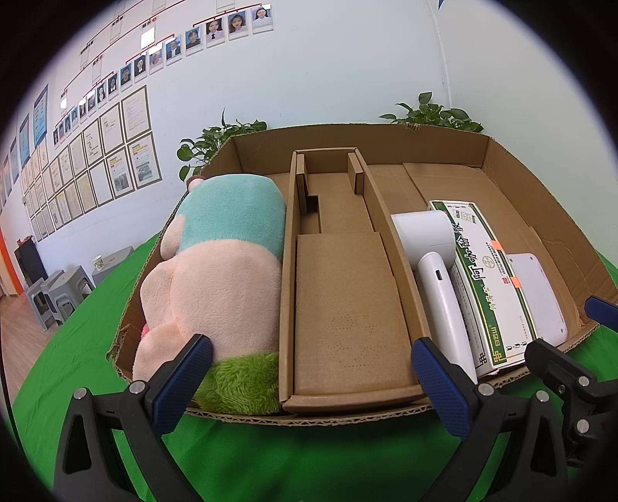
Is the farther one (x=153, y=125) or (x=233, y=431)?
(x=153, y=125)

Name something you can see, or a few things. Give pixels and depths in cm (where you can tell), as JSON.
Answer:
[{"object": "plush toy", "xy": [216, 278]}, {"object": "cardboard insert", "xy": [347, 293]}, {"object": "green-and-white carton", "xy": [486, 278], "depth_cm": 18.9}, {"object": "shallow cardboard box", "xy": [548, 200]}]

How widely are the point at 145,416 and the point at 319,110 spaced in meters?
1.311

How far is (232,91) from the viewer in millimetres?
980

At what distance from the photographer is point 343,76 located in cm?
92.4

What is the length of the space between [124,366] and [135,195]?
1.749 meters

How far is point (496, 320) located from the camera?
6.36 inches

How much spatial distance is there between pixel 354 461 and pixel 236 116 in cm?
140.7

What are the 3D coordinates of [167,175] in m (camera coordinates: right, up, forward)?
(-0.929, 0.579, 1.237)

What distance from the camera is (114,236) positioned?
1451 millimetres

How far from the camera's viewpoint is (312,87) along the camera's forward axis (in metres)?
0.970

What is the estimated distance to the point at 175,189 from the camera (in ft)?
4.205

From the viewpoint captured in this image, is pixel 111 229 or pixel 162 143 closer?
pixel 162 143

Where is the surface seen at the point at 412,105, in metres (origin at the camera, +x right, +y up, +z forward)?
(0.553, 0.867, 0.973)

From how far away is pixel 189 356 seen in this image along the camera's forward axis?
8.4 cm

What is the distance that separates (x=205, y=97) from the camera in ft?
3.259

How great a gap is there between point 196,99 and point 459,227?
145.5 cm

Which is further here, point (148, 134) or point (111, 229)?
point (111, 229)
